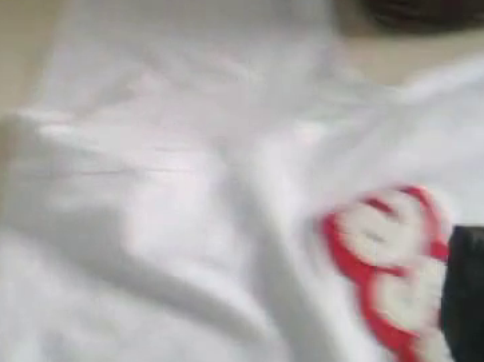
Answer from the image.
**Question:** My fingers vs the T-shirt at (158, 207): how far apart, left to right?
**Answer:** Left 1.4 cm

